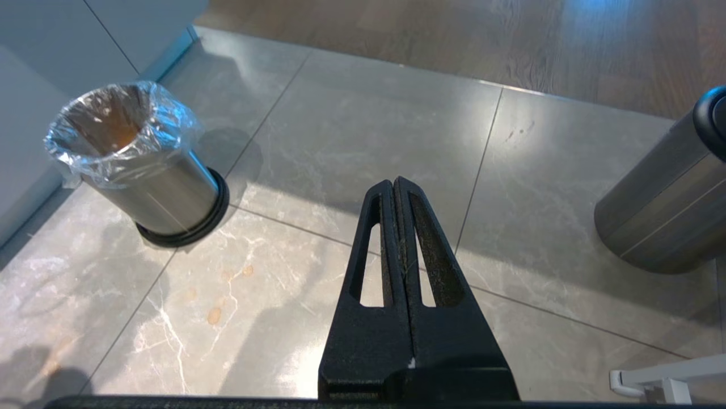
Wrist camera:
Q: Taking the camera as the origin, where is the black lid? Express it as x, y, z in meters along x right, y down, z forward.
A: (0.536, -0.152, 0.549)
